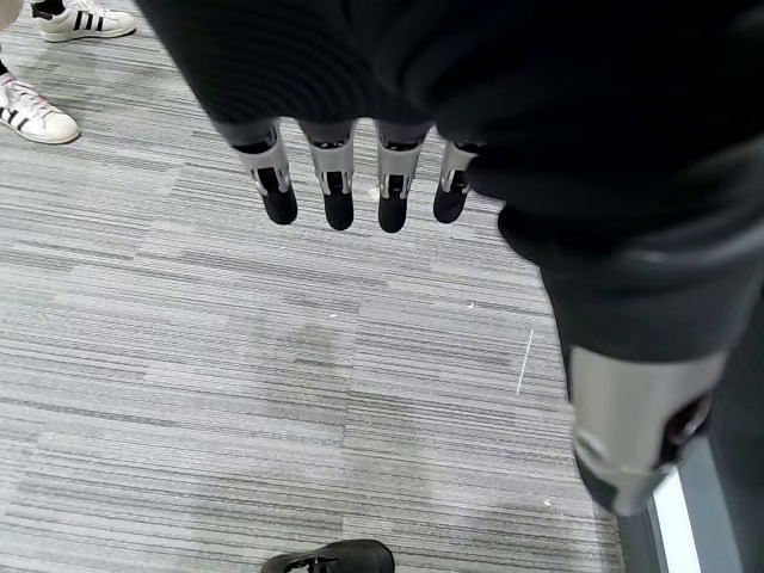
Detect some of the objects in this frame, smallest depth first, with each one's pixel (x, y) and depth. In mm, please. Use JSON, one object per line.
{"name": "white sneaker", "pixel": [23, 110], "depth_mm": 873}
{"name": "white sneaker", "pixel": [81, 18], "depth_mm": 1101}

